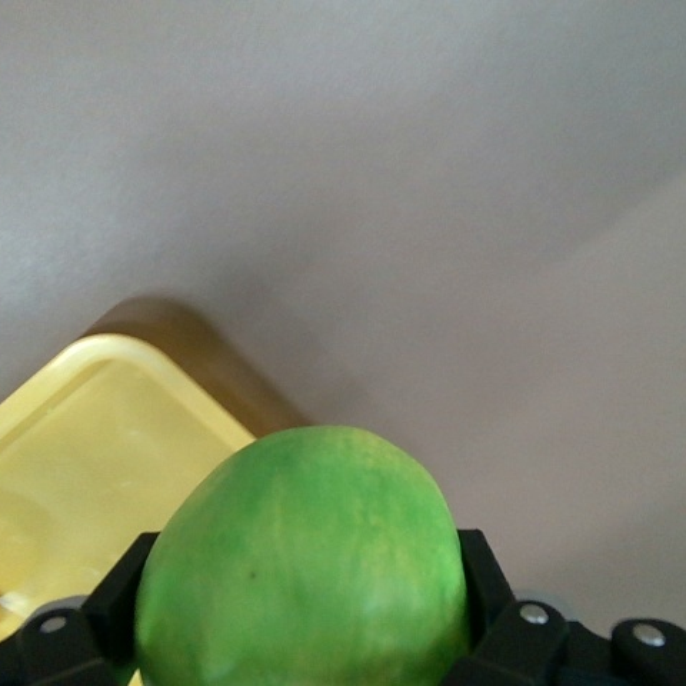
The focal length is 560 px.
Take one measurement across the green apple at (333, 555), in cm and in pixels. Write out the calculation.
Actual span ~ 7.1 cm
Edges: (150, 555), (459, 555)
Apparent span = 459 - 150 = 309 px
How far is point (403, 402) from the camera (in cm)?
33.5
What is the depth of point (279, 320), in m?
0.307
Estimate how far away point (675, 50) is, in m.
0.249
